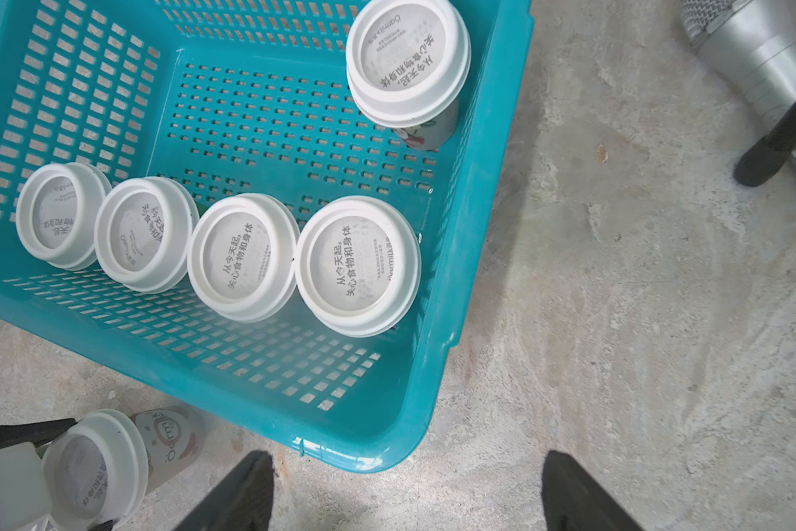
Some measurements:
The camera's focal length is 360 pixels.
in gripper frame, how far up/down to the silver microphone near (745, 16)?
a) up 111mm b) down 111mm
a
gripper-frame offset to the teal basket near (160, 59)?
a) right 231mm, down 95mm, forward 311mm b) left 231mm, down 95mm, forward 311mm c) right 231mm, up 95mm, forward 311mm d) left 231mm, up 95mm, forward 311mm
d
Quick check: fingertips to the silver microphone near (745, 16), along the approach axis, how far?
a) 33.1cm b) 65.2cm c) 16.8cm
c
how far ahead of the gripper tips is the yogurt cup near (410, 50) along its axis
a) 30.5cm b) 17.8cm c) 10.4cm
b
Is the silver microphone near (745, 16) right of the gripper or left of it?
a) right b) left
a
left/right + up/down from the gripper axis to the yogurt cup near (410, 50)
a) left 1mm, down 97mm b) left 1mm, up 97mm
b
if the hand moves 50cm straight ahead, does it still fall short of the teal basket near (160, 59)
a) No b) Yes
a
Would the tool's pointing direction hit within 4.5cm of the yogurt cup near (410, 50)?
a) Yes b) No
b
